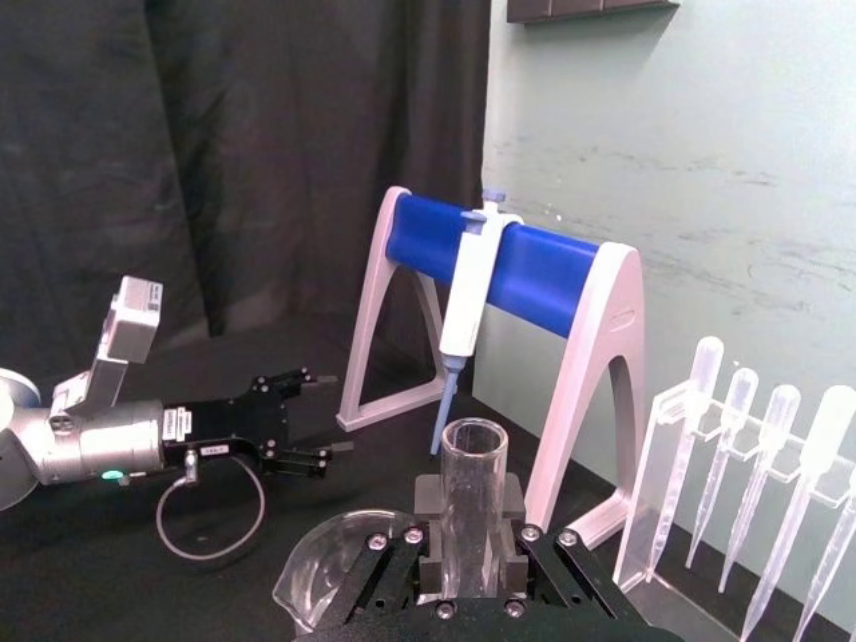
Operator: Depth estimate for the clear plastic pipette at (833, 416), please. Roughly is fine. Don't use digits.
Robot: Two hundred seventy millimetres.
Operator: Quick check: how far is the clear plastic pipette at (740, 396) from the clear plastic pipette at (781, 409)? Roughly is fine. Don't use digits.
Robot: Twenty-two millimetres.
